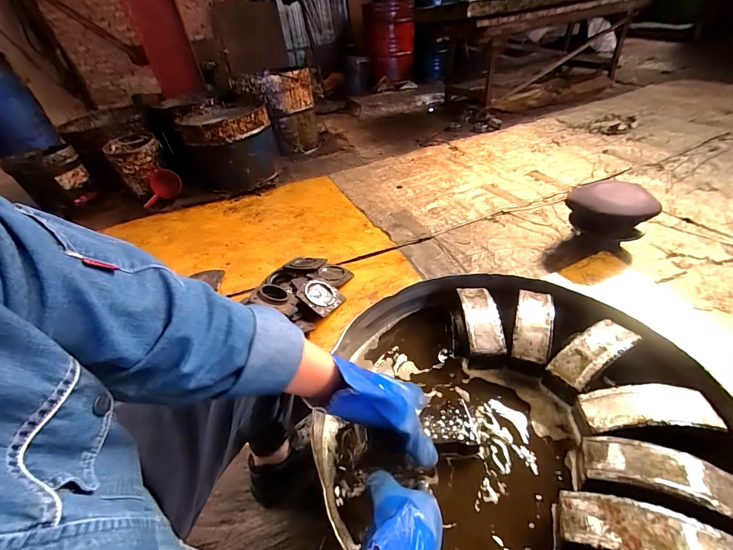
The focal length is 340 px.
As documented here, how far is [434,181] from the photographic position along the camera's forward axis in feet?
8.33

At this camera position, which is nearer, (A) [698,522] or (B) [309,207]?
(A) [698,522]

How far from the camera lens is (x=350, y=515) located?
1.561 feet

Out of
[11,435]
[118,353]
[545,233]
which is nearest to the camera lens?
[11,435]

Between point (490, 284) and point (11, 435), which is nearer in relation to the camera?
point (11, 435)

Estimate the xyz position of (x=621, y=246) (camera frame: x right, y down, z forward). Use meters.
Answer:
(1.072, -0.118, 1.425)

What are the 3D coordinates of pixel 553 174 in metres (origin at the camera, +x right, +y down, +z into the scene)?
(1.318, -0.706, 2.386)

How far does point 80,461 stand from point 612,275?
1.59m

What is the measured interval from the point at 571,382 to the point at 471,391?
156mm

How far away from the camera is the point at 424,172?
281.6 cm

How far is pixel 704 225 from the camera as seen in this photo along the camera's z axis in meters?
1.61

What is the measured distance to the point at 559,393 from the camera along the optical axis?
0.58 m

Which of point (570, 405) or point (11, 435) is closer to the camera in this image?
point (11, 435)

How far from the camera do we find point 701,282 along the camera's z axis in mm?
1281

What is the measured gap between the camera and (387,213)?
2.06 meters

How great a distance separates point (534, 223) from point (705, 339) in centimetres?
87.8

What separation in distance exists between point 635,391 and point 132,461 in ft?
2.07

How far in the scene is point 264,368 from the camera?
371mm

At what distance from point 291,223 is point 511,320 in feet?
5.71

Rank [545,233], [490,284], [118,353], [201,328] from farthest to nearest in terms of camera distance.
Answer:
[545,233] > [490,284] > [201,328] > [118,353]

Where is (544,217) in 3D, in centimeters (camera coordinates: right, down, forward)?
(95.0, -30.4, 180.6)

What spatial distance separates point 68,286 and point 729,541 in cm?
66.1

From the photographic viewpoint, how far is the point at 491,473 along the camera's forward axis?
491 millimetres
